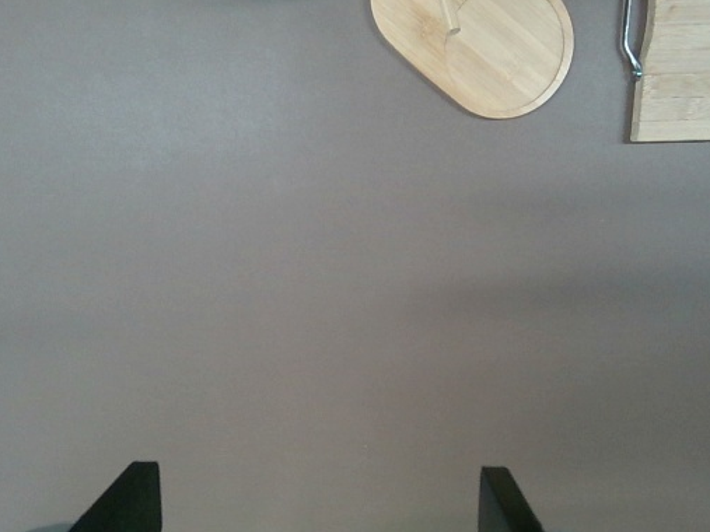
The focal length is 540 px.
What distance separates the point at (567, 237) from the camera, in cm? 59.9 cm
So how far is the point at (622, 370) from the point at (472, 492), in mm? 235 mm
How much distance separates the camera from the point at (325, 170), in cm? 58.8 cm
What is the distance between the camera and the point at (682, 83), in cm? 54.7 cm
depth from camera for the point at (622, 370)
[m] 0.631 m
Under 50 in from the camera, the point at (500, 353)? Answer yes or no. yes
